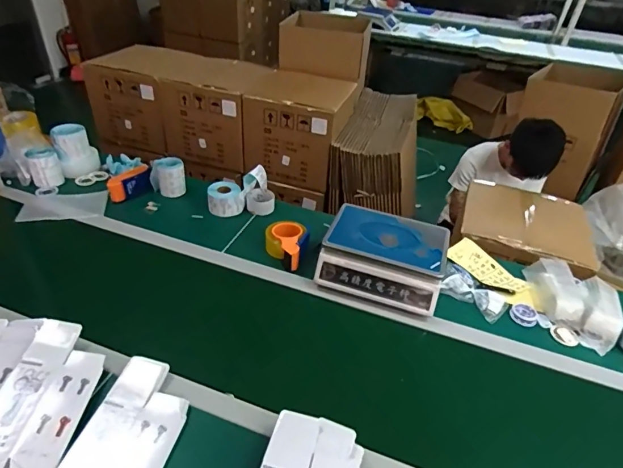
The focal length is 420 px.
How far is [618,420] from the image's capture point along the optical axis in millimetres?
1073

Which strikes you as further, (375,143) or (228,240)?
(375,143)

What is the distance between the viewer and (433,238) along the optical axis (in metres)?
1.023

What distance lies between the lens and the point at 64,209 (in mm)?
1207

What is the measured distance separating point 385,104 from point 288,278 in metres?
1.351

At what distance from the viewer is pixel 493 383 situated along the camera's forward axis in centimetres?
126.5

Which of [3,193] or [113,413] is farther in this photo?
[3,193]

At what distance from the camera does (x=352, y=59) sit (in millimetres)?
1854

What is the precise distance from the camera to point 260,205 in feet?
4.095

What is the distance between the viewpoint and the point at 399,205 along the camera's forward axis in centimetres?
181.1

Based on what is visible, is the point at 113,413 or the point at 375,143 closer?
the point at 113,413

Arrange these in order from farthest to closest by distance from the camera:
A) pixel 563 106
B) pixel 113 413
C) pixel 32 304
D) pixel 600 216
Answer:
pixel 563 106 > pixel 600 216 > pixel 32 304 > pixel 113 413

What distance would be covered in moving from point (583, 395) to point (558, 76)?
1625mm

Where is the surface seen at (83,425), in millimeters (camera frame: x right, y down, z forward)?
(-376, 315, 690)

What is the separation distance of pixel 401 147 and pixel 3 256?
1.447 m

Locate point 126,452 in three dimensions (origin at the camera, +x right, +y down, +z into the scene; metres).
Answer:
(-0.296, 0.349, 0.669)

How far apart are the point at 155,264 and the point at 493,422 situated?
3.750 ft

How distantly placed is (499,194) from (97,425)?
1.349 metres

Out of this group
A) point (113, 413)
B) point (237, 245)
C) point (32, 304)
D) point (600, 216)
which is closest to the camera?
point (113, 413)

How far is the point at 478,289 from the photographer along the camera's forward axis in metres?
1.021

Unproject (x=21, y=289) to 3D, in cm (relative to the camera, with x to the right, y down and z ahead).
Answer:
(-88.8, 16.9, 127.9)

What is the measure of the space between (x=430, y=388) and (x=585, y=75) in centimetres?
172.9

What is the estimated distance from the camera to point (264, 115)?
166.3 cm
